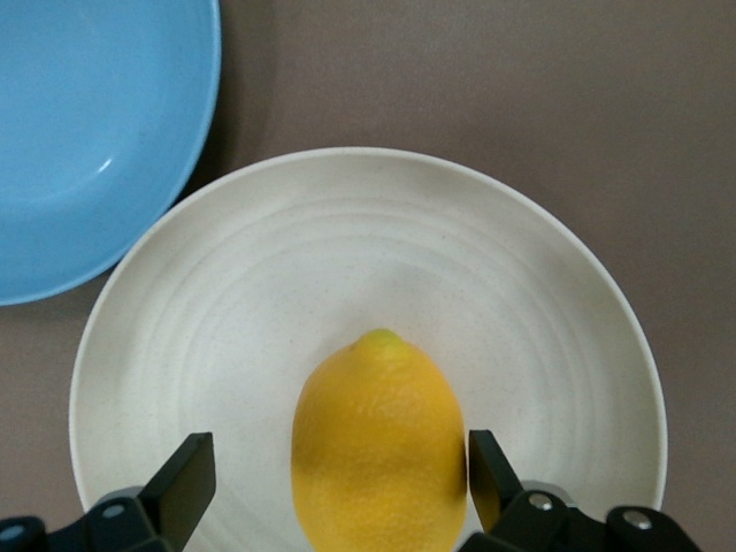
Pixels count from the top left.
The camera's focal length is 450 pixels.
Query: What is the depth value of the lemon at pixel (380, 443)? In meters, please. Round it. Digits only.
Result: 0.13
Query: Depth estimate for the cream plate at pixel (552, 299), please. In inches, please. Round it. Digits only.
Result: 7
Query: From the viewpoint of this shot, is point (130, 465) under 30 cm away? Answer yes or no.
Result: Yes.
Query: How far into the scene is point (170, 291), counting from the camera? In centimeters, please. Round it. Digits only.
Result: 17
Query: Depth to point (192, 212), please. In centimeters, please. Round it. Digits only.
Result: 16
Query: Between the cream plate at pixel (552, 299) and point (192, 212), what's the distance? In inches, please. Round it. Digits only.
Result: 5
